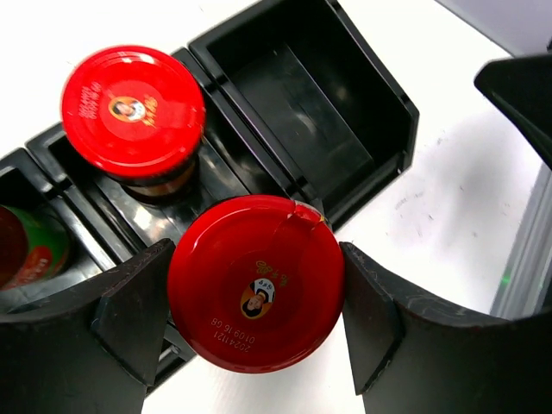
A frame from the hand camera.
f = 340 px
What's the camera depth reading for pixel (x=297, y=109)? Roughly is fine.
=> 33 centimetres
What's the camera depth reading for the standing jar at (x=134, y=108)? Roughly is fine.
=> 16 centimetres
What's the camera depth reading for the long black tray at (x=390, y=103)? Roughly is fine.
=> 27 centimetres
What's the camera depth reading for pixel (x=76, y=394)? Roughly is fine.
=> 7 centimetres
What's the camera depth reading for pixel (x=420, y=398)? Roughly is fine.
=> 7 centimetres
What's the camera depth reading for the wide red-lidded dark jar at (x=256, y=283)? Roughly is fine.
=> 12 centimetres
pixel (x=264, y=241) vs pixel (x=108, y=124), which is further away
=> pixel (x=108, y=124)
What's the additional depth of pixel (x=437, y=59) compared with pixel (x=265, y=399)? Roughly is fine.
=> 8 centimetres
